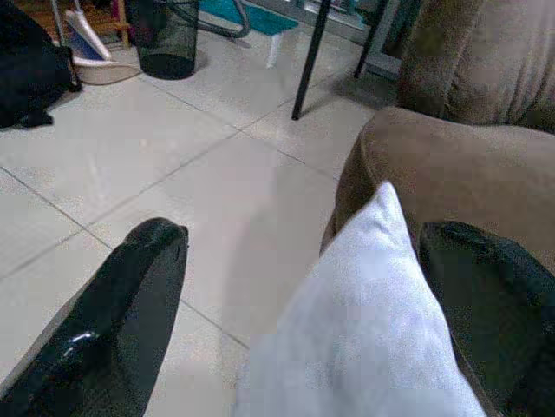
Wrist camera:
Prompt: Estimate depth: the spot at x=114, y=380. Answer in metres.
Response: Estimated at 0.060 m.

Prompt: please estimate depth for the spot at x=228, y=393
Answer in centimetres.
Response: Approximately 56.0 cm.

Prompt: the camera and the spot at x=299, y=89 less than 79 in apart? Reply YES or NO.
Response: YES.

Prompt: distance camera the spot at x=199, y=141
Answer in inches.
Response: I'd estimate 40.0 in.

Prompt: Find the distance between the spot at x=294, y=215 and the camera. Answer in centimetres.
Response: It's about 87.2 cm away.

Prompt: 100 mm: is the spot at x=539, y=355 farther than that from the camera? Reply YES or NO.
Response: NO.

